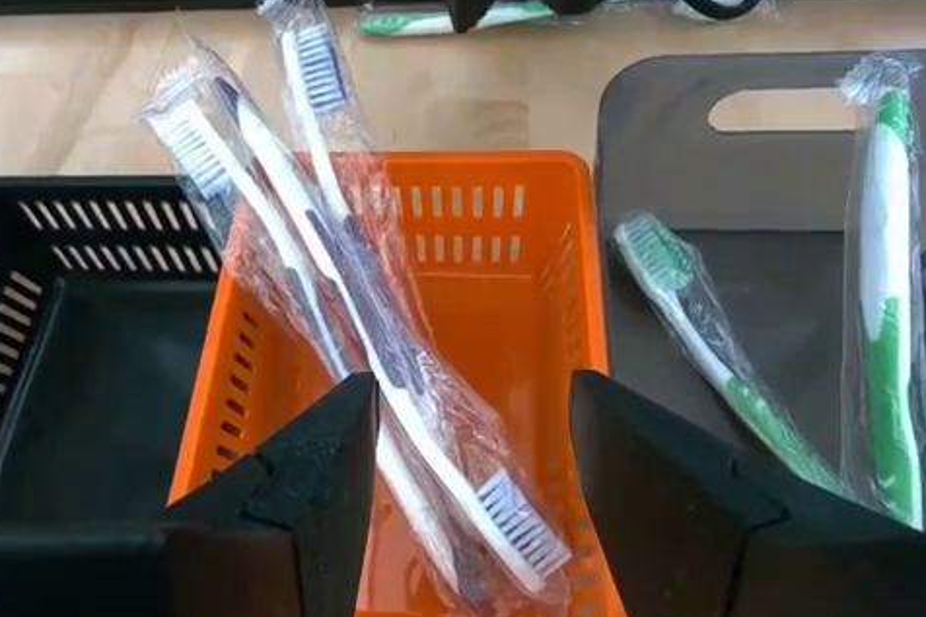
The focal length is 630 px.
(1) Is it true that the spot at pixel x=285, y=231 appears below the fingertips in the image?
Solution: No.
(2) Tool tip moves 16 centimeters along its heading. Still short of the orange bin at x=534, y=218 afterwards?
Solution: no
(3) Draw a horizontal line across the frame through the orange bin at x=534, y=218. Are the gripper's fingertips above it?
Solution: No.
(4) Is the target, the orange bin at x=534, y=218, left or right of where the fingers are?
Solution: Should be right.
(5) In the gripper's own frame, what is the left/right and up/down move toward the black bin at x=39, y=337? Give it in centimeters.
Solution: The sideways and vertical offset from the gripper's axis to the black bin at x=39, y=337 is 15.7 centimeters to the left and 4.9 centimeters down.
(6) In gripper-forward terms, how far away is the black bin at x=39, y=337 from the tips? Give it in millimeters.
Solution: Roughly 127 millimeters.
